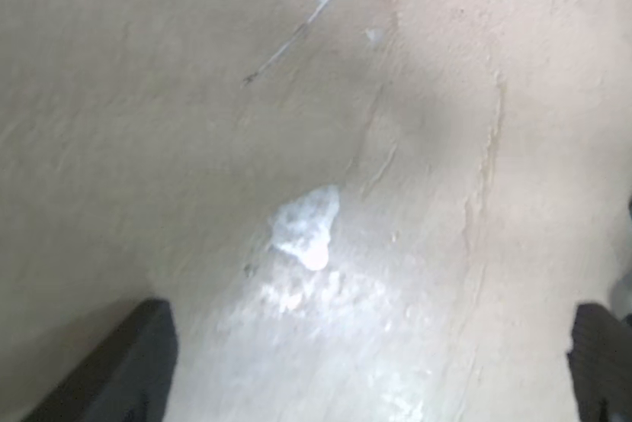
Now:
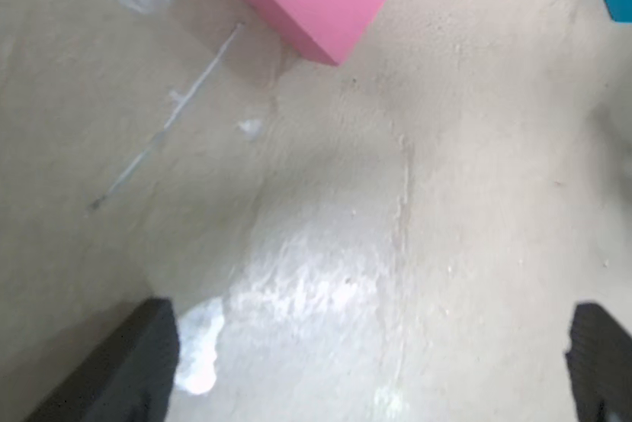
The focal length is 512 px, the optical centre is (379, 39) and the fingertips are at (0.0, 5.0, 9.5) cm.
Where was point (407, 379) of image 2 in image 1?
[484, 303]
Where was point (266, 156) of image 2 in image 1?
[385, 64]
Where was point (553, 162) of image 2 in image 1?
[626, 125]
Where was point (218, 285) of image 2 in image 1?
[336, 174]
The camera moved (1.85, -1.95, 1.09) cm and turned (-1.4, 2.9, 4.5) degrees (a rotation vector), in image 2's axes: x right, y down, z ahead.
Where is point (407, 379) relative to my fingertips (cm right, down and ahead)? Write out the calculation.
In image 1: (484, 303)
Lens distortion: small
Without the rotation = (484, 303) rotated by (1.4, -2.9, -4.5) degrees = (476, 277)
Shift in y = 277 − 379 = -102 px
Pixels from centre = 277 − 39 = 238 px
Depth = (focal length × move down − pixels from centre × move ahead) ÷ shift = (512 × (-1.95) − 238 × 1.09) ÷ (-102) = (-998.4 − 259.42) ÷ (-102) = -1257.82 ÷ (-102) = 12.3 cm
Right of the camera ≈ 0.7 cm
Down from the camera ≈ 7.6 cm
Offset = (right, down, depth) − fingertips = (0.7, 7.6, 12.3) − (0.0, 5.0, 9.5) = (0.7, 2.6, 2.8) cm
Is that point where the fingertips would close? no
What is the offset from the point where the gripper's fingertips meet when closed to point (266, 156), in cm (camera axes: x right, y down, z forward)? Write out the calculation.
In image 1: (385, 64)
Lens distortion: small
Without the rotation = (385, 64) rotated by (1.4, -2.9, -4.5) degrees = (361, 52)
Shift in y = 52 − 156 = -104 px
Pixels from centre = 52 − 39 = 13 px
Depth = (focal length × move down − pixels from centre × move ahead) ÷ shift = (512 × (-1.95) − 13 × 1.09) ÷ (-104) = (-998.4 − 14.17) ÷ (-104) = -1012.57 ÷ (-104) = 9.7 cm
Right of the camera = (x − centre x) × depth ÷ focal length = (266 − 379) × 9.7 ÷ 512 = -2.1 cm
Down from the camera = (y − centre y) × depth ÷ focal length = (156 − 39) × 9.7 ÷ 512 = 2.2 cm
Offset = (right, down, depth) − fingertips = (-2.1, 2.2, 9.7) − (0.0, 5.0, 9.5) = (-2.1, -2.8, 0.2) cm
Is that point where the fingertips would close? no
